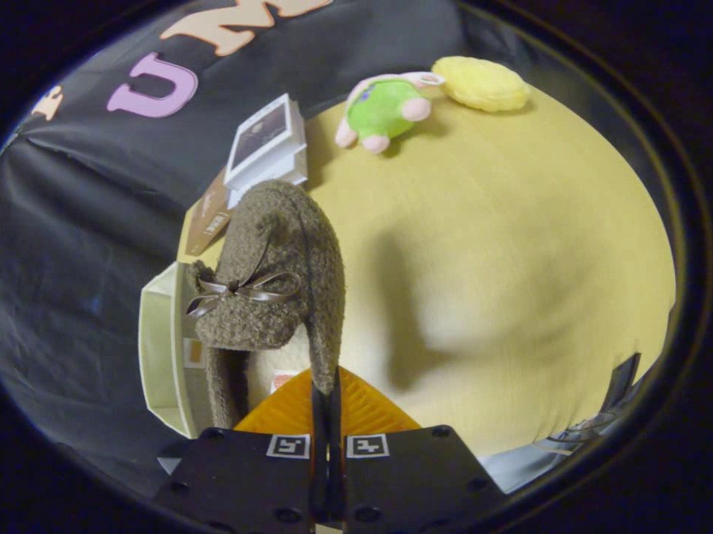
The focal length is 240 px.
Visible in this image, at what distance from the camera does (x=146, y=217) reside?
727 mm

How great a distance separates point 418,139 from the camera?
0.348 meters

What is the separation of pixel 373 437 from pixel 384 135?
0.393m

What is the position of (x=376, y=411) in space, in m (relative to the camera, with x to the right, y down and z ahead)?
(0.011, 0.074, 0.090)

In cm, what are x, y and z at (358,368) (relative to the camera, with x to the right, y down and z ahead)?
(0.5, 14.0, 26.9)

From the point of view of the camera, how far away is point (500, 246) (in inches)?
9.57

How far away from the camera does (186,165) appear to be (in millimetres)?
710

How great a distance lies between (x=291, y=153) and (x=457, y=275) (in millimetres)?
338

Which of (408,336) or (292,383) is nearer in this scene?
(292,383)

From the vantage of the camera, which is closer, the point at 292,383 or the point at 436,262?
the point at 292,383

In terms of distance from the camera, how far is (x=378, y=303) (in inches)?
11.45

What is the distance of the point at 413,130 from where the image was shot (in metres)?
0.358

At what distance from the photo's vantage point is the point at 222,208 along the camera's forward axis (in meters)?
0.435

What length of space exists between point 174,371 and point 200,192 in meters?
0.970

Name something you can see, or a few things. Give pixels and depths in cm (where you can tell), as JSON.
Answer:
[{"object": "pale storage box", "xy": [165, 348], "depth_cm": 33.3}, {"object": "green plush toy", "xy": [382, 111], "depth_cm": 28.2}, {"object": "yellow cushion", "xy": [482, 83]}, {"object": "small ribbon bow", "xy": [241, 291]}, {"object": "white box", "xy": [267, 141], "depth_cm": 35.9}, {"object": "fuzzy brown shoe", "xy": [273, 274]}]

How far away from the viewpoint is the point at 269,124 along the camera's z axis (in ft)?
1.283

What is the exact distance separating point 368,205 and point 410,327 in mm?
207

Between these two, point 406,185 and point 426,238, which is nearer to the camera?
point 426,238
